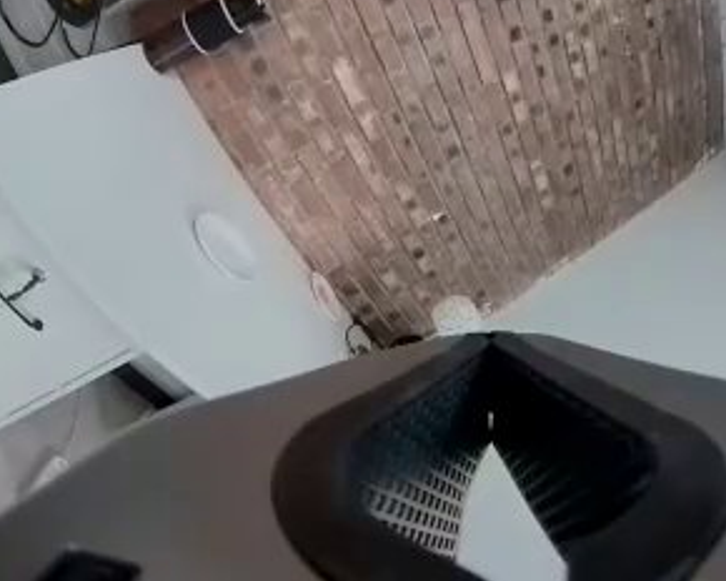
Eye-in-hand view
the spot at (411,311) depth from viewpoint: 130.9 centimetres
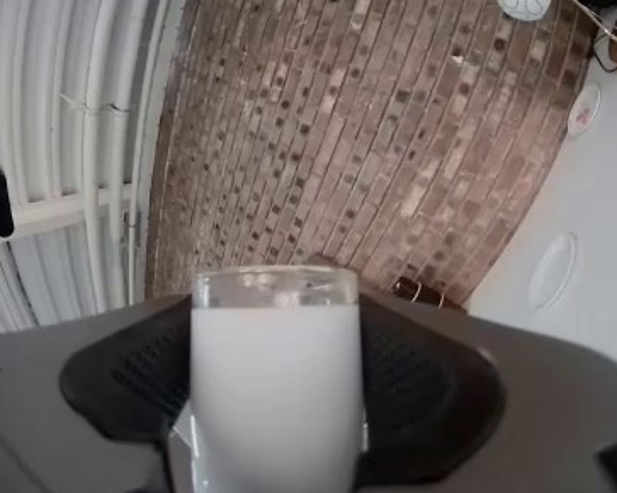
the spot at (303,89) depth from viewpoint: 82.3 centimetres
